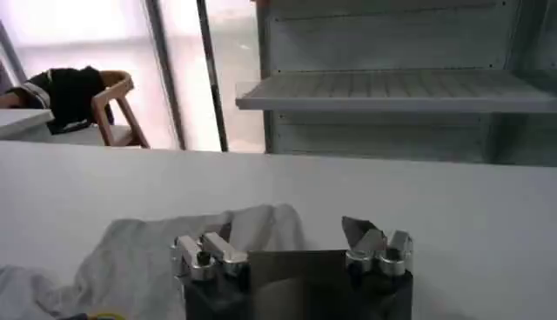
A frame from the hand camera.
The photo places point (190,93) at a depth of 169.4 centimeters.
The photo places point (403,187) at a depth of 30.7 centimeters.
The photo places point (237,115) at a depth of 160.5 centimeters.
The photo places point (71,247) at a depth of 25.7 centimeters.
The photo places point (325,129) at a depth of 125.5 centimeters.
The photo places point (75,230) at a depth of 27.7 centimeters.
